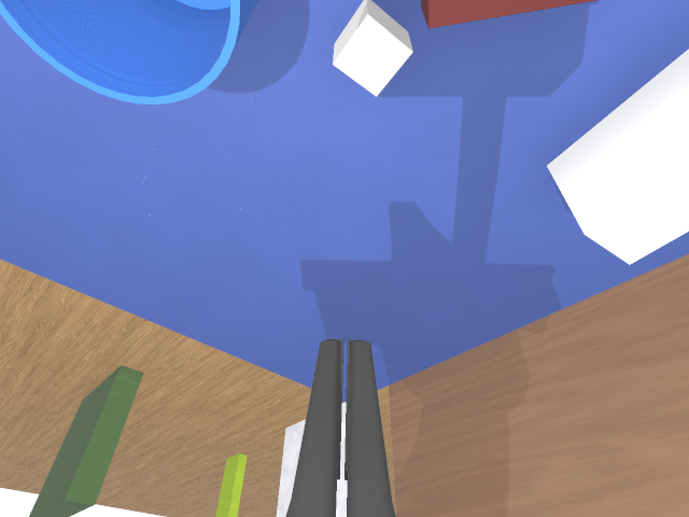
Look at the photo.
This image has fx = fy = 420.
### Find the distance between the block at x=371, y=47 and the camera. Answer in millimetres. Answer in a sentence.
From the viewpoint of this photo, the block at x=371, y=47 is 209 millimetres away.

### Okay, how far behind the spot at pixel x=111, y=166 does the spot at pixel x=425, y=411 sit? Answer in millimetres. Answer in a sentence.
Behind the spot at pixel x=111, y=166, at a greater camera distance, sits the spot at pixel x=425, y=411, by 309 millimetres.

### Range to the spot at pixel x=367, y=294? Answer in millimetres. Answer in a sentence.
Relative to the camera, the spot at pixel x=367, y=294 sits at a depth of 403 millimetres.

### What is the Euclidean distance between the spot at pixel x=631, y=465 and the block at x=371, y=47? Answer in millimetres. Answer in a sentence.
The block at x=371, y=47 lies at a distance from the spot at pixel x=631, y=465 of about 445 millimetres.

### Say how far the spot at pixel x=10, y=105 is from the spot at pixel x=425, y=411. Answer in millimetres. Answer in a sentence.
The distance from the spot at pixel x=10, y=105 to the spot at pixel x=425, y=411 is 575 millimetres.

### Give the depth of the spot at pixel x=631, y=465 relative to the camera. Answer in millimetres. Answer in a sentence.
The spot at pixel x=631, y=465 is at a depth of 399 millimetres.

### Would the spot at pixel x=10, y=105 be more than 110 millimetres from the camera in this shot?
yes

